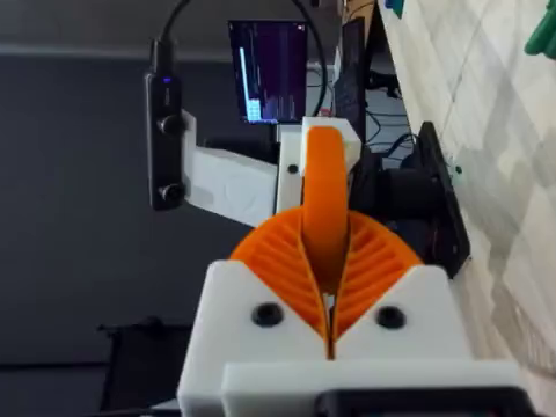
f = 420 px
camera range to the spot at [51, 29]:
2.62 meters
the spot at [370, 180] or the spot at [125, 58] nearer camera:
the spot at [370, 180]
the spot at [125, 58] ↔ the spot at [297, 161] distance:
2.64 meters
